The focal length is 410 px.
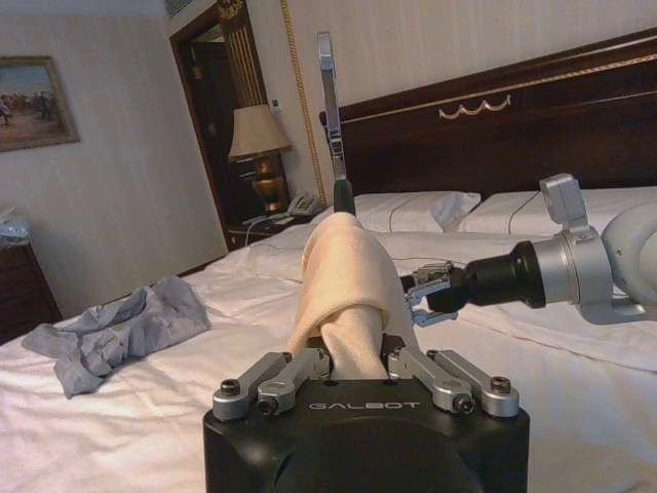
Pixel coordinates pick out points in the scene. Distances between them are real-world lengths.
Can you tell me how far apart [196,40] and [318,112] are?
5.566 feet

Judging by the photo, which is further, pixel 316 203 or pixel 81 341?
pixel 316 203

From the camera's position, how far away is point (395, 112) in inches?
83.39

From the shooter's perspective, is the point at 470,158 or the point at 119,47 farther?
the point at 119,47

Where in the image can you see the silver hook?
(326, 93)

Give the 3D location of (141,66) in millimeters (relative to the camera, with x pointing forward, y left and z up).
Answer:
(3393, 1604, 1570)

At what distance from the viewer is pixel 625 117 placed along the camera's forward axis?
1.459 m

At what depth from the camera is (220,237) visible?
4.015 m

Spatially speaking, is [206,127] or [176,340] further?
[206,127]

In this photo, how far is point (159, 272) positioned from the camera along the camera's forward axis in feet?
11.892

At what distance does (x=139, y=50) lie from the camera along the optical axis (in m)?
3.372

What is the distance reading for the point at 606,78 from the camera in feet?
4.788

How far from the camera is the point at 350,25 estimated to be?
2195 millimetres

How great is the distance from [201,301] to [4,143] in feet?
8.019

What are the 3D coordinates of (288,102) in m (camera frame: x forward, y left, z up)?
(2.736, 0.283, 1.014)

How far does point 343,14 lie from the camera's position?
2205 millimetres

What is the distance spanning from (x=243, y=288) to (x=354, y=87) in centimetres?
142.8

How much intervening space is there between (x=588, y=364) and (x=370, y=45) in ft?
6.399
